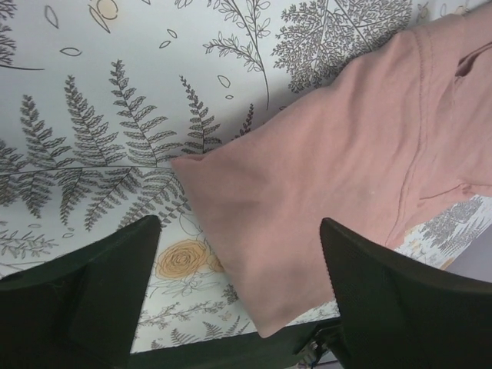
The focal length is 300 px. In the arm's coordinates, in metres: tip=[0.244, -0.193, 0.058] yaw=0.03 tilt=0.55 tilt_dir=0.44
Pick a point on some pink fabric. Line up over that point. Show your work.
Pink fabric: at (387, 146)
Spot straight below the gripper: (215, 195)
Error right in the image ~ 0.120 m
Error up in the image ~ 0.004 m
Image right, in the arm's axes = (cos(yaw), sin(yaw)) = (cos(0.03), sin(0.03)) = (1.000, 0.030)
Image up, in the arm's axes = (-sin(yaw), cos(yaw)) = (-0.030, 1.000)
Move = error right * image right + error up * image up = 0.120 * (1.000, 0.030) + 0.004 * (-0.030, 1.000) = (0.120, 0.008) m
Goal = tip + move = (0.244, -0.193) + (0.120, 0.008) = (0.364, -0.185) m
Length of the move = sqrt(0.120**2 + 0.008**2) = 0.120 m
Lined up before the move (within 0.02 m)? 0.120 >= 0.02, so no
